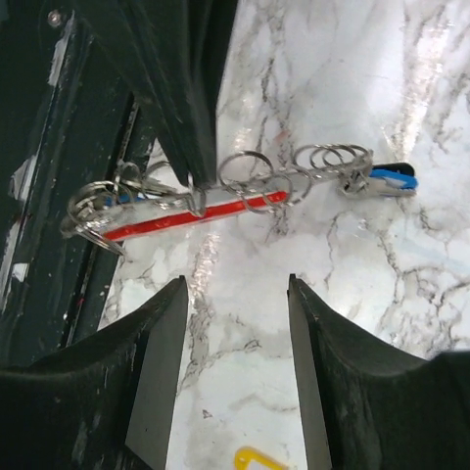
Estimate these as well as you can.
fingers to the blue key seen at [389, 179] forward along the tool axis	11 cm
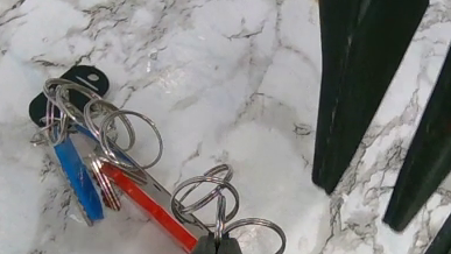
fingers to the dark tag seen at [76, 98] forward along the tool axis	10 cm
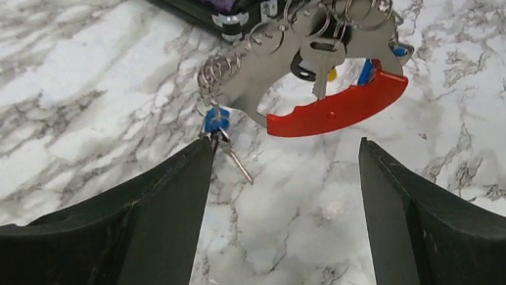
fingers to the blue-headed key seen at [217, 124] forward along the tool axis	10 cm
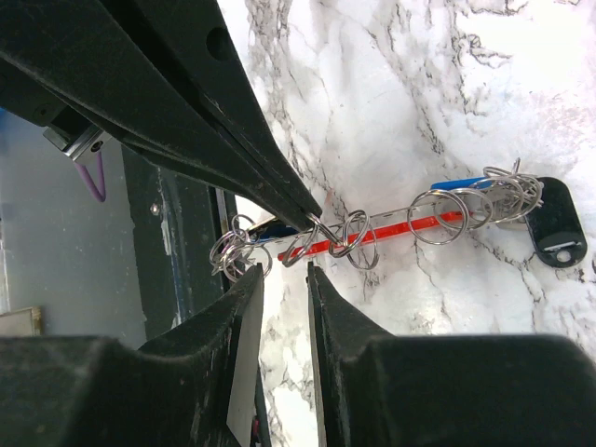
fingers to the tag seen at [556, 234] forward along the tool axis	3 cm
